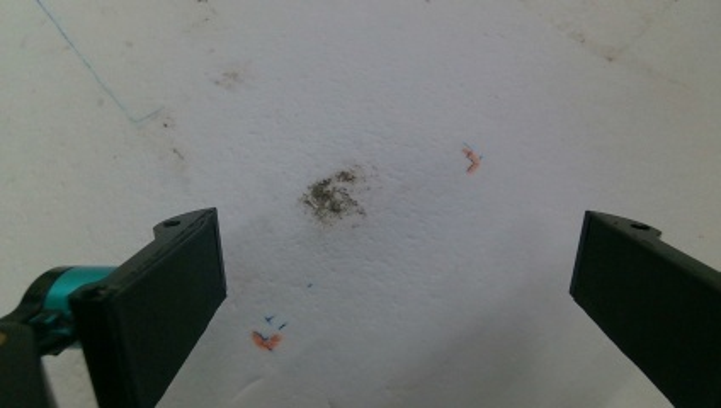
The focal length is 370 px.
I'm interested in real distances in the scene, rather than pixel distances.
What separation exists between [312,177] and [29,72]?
13.1 centimetres

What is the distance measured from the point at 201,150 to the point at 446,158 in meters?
0.093

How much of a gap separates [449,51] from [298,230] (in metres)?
0.108

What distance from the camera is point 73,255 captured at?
120 mm

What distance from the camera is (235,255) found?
0.401 ft

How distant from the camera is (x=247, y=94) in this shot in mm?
152

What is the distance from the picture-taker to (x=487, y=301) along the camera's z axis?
120 mm

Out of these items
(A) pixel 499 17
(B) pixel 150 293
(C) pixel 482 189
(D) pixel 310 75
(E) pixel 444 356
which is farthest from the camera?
(A) pixel 499 17

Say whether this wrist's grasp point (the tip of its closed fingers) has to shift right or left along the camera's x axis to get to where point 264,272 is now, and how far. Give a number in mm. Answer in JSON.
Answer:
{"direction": "left", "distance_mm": 42}

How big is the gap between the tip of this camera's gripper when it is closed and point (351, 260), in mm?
22

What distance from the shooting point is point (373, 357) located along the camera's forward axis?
4.40 inches

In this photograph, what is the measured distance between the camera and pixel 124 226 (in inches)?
4.91

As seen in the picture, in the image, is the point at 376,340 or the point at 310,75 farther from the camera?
the point at 310,75

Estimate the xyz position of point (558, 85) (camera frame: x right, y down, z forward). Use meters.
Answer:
(0.088, -0.051, 0.160)

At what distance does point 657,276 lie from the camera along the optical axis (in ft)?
0.234

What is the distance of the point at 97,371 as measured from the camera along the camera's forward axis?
0.057 meters

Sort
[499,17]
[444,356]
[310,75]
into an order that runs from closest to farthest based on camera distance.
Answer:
[444,356] < [310,75] < [499,17]

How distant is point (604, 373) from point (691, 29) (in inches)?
6.92

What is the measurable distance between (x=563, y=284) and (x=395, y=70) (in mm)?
108

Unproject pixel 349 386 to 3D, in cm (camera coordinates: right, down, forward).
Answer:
(-0.3, 5.4, 10.8)

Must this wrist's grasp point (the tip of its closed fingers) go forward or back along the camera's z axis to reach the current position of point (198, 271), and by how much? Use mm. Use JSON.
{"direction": "back", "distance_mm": 32}

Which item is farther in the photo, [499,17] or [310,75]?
[499,17]

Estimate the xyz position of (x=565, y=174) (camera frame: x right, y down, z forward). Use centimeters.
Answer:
(8.0, -1.1, 14.2)

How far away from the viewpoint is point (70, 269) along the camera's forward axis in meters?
0.075

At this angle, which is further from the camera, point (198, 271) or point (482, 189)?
point (482, 189)

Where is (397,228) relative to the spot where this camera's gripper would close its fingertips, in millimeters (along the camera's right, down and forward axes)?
(3, 2, 17)

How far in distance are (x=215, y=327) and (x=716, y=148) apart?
203mm
